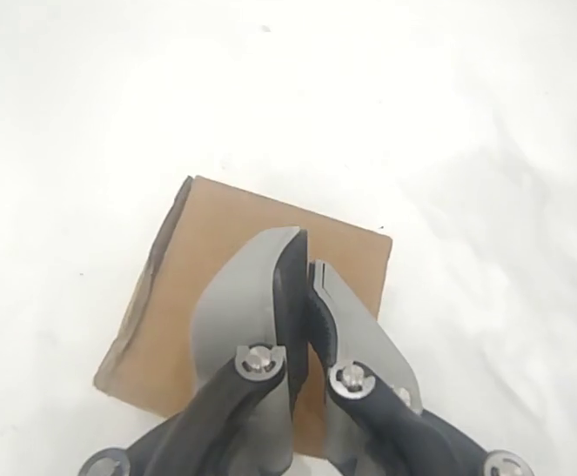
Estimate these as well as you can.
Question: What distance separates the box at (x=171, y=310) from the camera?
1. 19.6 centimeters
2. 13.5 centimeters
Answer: 2.

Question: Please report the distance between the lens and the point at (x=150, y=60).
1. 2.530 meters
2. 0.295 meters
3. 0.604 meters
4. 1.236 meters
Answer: 2.

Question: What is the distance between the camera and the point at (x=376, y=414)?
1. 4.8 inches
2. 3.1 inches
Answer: 2.

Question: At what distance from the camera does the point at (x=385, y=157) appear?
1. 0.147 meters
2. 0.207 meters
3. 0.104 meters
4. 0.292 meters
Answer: 4.

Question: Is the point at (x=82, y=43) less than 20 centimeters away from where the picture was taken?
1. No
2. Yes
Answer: 1.

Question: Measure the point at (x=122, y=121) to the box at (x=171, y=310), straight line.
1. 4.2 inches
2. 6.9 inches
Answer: 2.

